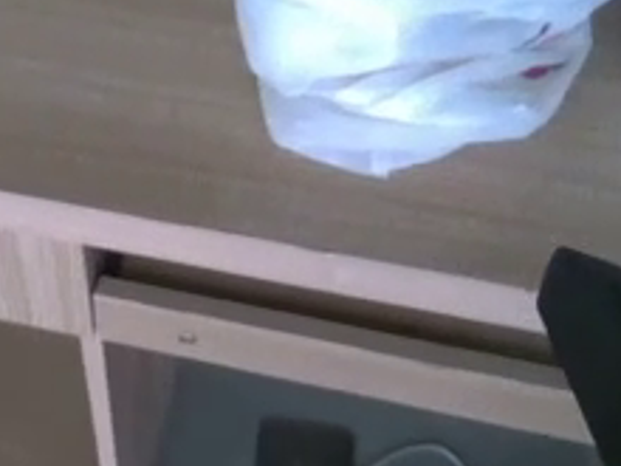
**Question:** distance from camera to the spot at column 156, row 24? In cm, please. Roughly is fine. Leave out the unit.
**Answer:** 51

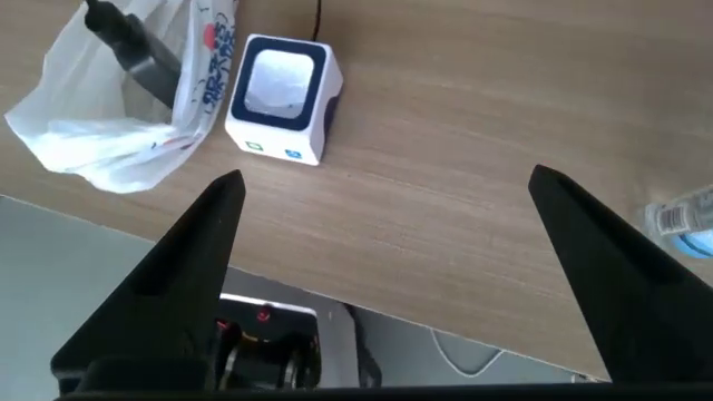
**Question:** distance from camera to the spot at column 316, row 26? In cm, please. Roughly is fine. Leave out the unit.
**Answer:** 47

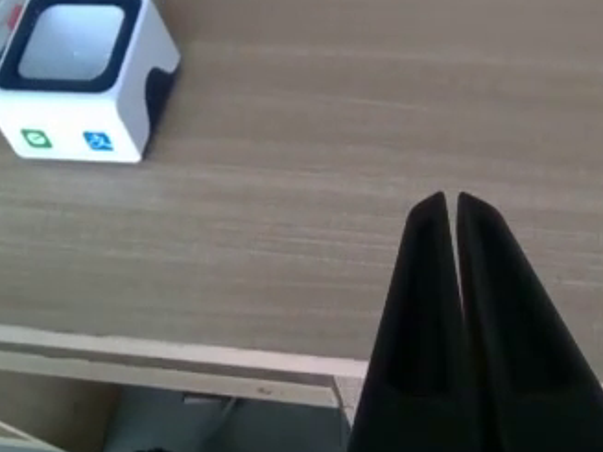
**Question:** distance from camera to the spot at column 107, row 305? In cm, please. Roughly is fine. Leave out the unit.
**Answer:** 40

